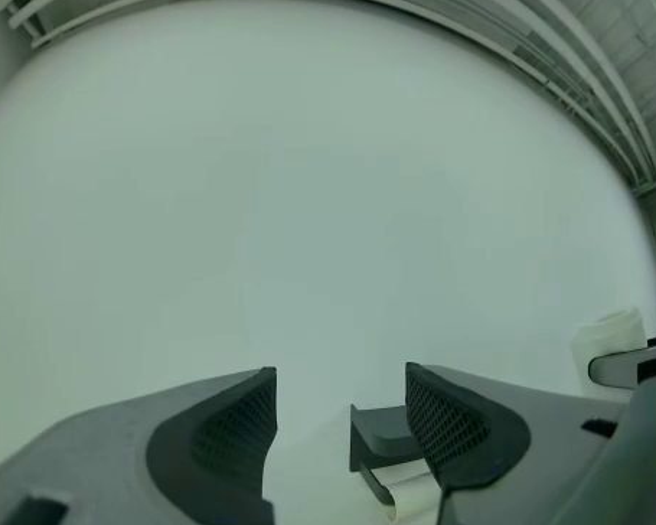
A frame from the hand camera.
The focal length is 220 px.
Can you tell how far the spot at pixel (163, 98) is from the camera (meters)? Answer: The distance between the lens and the spot at pixel (163, 98) is 0.353 meters.
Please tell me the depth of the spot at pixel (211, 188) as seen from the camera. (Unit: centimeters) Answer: The distance between the lens and the spot at pixel (211, 188) is 31.5 centimeters.
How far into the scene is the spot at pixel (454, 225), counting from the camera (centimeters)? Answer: The z-distance from the camera to the spot at pixel (454, 225) is 36.5 centimeters.
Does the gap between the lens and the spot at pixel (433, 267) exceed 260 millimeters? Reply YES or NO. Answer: YES
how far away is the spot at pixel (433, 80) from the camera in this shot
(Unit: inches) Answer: The camera is separated from the spot at pixel (433, 80) by 21.0 inches.
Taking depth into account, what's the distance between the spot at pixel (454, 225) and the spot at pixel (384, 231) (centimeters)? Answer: Measured point to point, the spot at pixel (454, 225) and the spot at pixel (384, 231) are 15.1 centimeters apart.
